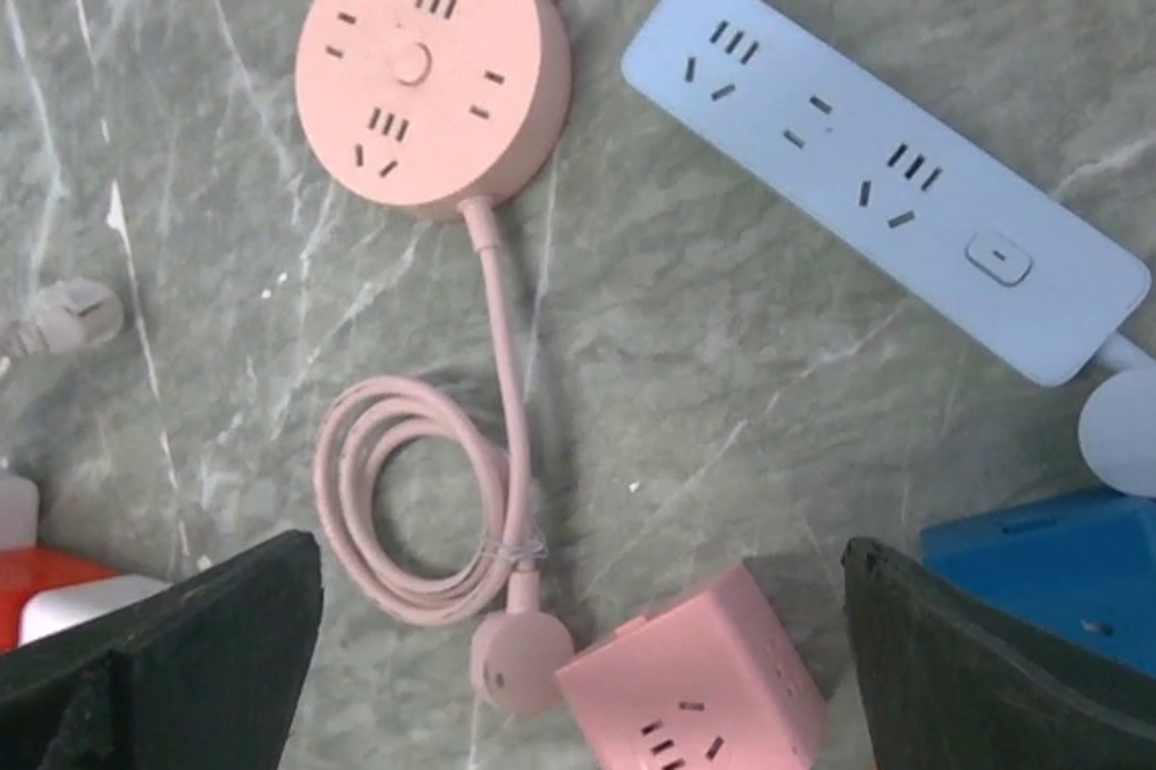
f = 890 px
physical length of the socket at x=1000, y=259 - 0.17 m
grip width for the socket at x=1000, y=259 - 0.04 m
